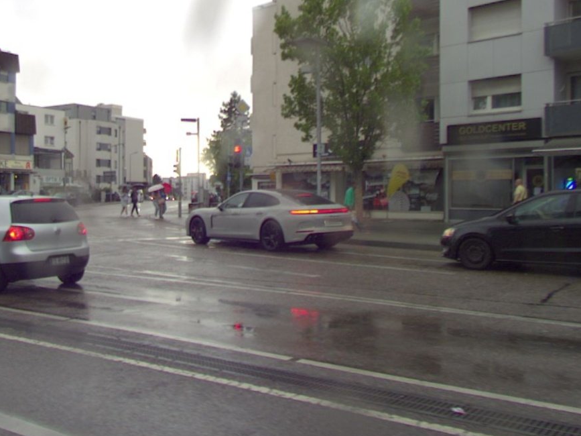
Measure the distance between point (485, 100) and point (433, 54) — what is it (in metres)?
3.97

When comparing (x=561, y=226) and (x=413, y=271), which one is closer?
(x=413, y=271)

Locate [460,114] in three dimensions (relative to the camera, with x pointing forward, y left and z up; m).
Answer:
(27.71, -6.39, 3.95)

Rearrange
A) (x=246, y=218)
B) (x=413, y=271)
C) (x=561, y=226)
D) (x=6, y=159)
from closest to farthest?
(x=413, y=271) → (x=561, y=226) → (x=246, y=218) → (x=6, y=159)

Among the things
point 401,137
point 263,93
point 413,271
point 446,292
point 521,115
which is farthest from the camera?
point 263,93

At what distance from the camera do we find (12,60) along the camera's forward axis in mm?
60916

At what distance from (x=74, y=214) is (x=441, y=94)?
2074cm

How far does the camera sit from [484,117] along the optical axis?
88.9 feet

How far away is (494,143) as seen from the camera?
88.2 ft

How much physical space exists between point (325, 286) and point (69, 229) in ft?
12.8

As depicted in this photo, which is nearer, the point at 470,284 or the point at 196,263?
the point at 470,284

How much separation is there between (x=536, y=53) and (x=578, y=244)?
1586 centimetres

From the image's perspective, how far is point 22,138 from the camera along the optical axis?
62743 mm

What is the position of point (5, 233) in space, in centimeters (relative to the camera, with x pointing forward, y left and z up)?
(925, 416, -23)

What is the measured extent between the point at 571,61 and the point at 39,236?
22291mm

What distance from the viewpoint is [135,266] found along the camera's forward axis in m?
11.9

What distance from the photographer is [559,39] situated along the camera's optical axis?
25.1 m

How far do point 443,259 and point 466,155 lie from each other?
51.8 ft

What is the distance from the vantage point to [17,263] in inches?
367

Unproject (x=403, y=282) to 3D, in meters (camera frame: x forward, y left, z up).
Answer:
(10.16, -1.54, -0.88)

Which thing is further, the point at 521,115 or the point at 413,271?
the point at 521,115

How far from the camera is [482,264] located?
39.5ft

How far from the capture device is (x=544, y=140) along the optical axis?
24.0 m
